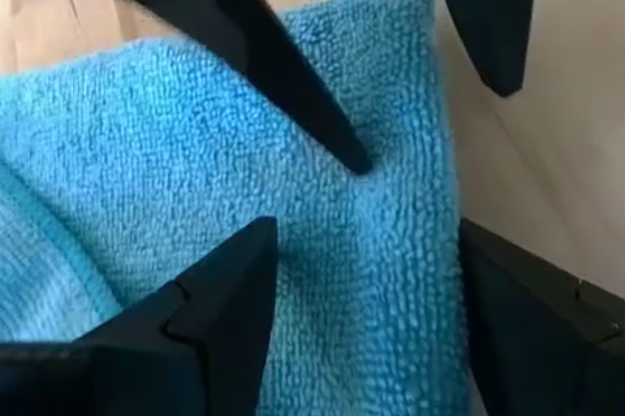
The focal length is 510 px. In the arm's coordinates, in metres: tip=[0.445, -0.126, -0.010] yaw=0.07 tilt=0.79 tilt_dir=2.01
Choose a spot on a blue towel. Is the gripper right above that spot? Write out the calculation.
Blue towel: pixel (30, 191)
Spot straight below the gripper: (369, 242)
Error right in the picture: about -0.097 m
Error up in the picture: about 0.021 m
Picture right, in the arm's axes = (cos(yaw), sin(yaw)) = (cos(0.07), sin(0.07)) = (0.998, 0.070)
Picture up, in the arm's axes = (-sin(yaw), cos(yaw)) = (-0.070, 0.998)
Move = error right * picture right + error up * picture up = -0.097 * (0.998, 0.070) + 0.021 * (-0.070, 0.998) = (-0.098, 0.014) m
New position = tip + move = (0.445, -0.126) + (-0.098, 0.014) = (0.347, -0.112) m
Distance to move = sqrt((-0.098)^2 + 0.014^2) = 0.099 m
Lined up (within 0.02 m)? 0.099 >= 0.02, so no
